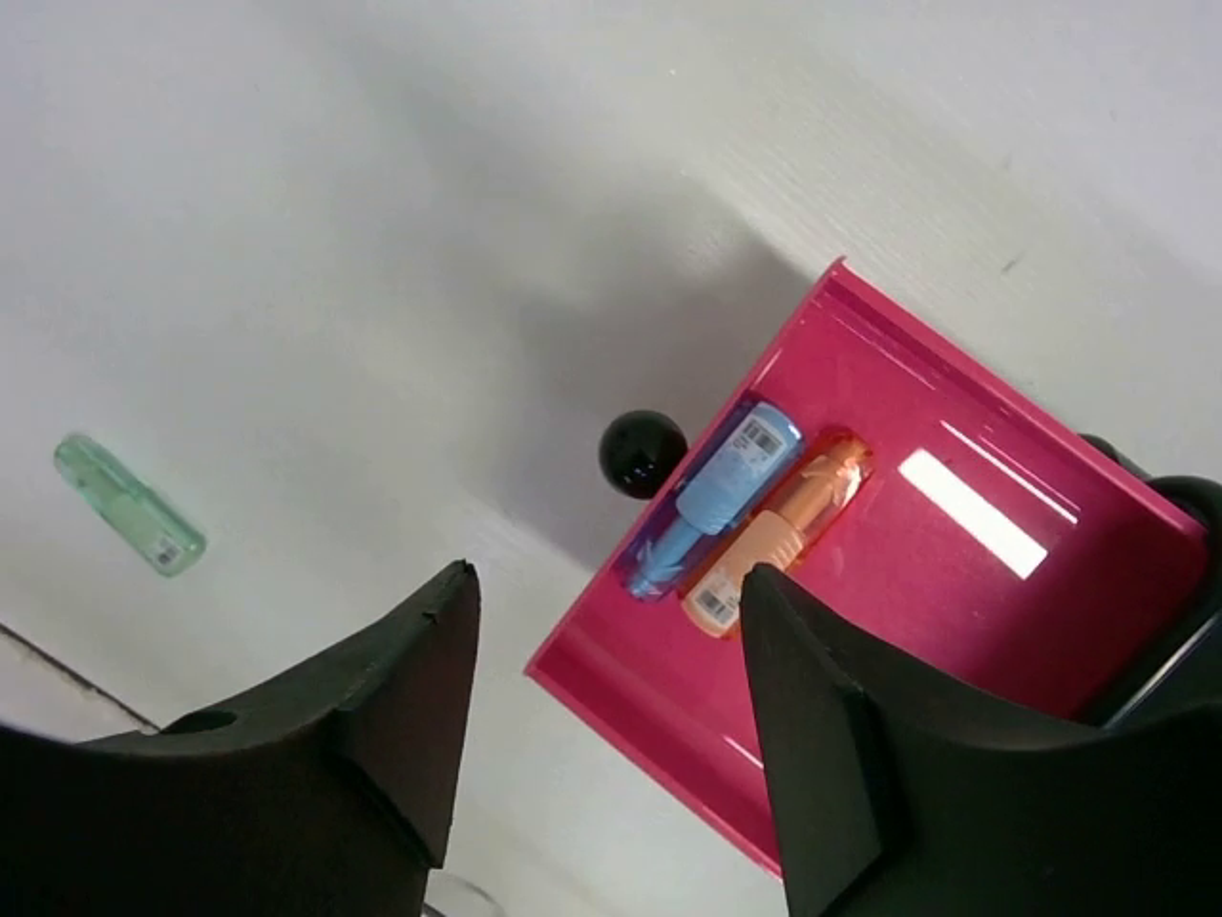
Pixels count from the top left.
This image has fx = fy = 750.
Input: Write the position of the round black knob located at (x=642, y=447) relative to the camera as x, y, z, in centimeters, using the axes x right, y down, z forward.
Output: (0.6, -0.7, 24.9)
